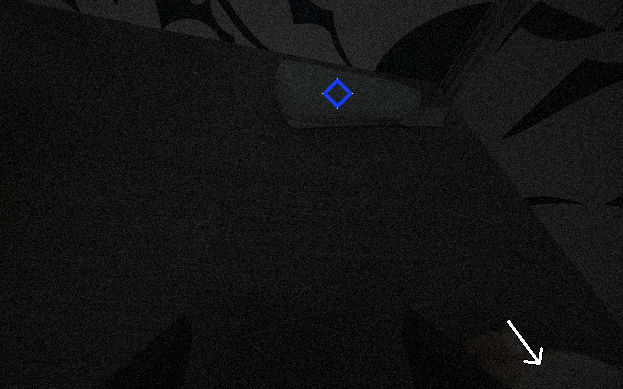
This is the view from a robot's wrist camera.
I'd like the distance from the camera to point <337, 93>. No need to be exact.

23 centimetres.

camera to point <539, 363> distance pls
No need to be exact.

11 centimetres.

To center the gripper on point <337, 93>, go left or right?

Right.

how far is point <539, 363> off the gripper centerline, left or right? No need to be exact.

Right by 12 centimetres.

